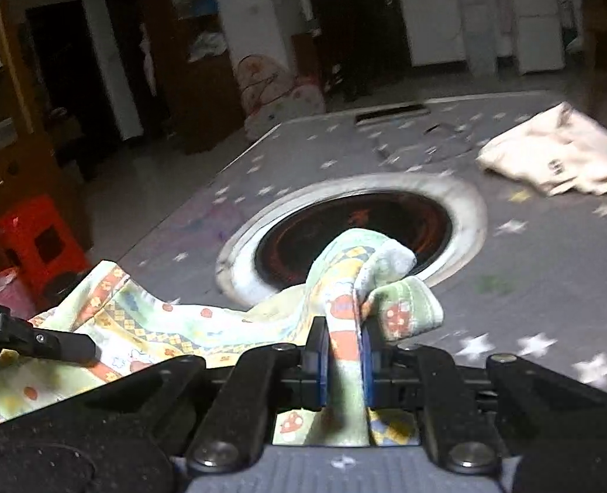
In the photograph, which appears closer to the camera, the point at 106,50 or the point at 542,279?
the point at 542,279

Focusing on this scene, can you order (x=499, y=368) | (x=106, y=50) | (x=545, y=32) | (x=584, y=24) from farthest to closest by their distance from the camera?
(x=106, y=50) > (x=545, y=32) > (x=584, y=24) > (x=499, y=368)

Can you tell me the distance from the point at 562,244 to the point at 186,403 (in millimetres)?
402

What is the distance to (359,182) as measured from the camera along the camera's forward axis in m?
0.637

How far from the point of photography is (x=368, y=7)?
4.346 metres

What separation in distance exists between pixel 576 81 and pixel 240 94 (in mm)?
3348

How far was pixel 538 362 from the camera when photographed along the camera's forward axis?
0.269m

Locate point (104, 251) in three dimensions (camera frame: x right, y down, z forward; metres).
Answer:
(-1.228, 0.045, 2.480)

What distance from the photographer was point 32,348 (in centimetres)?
21.8

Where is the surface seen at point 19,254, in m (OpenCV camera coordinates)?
(-1.361, 0.056, 1.750)

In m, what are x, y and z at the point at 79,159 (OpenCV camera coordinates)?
(-2.425, -0.884, 4.158)

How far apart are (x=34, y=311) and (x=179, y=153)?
2697 millimetres

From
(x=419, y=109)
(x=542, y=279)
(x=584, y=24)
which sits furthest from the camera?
(x=584, y=24)

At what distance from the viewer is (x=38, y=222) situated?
184.5cm

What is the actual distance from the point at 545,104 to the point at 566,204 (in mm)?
449

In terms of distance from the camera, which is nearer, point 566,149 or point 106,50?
point 566,149

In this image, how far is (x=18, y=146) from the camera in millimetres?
2010

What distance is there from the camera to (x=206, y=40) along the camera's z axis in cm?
386.7

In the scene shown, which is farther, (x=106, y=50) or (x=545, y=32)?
(x=106, y=50)

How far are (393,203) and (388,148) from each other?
0.694 ft

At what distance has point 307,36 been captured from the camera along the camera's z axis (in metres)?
4.219

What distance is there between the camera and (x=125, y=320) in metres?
0.278

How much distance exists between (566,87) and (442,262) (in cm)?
371.6
